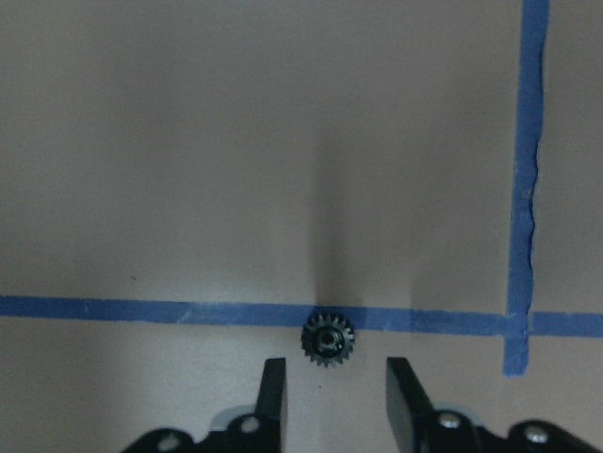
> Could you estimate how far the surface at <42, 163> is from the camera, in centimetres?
It's roughly 19.6 cm from the lens.
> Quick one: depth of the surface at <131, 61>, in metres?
About 0.186 m.
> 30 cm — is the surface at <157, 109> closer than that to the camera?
yep
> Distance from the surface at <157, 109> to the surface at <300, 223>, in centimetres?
roughly 7.8 cm
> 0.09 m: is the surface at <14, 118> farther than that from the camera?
yep
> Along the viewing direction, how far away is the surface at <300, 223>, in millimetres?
Looks like 184 mm.
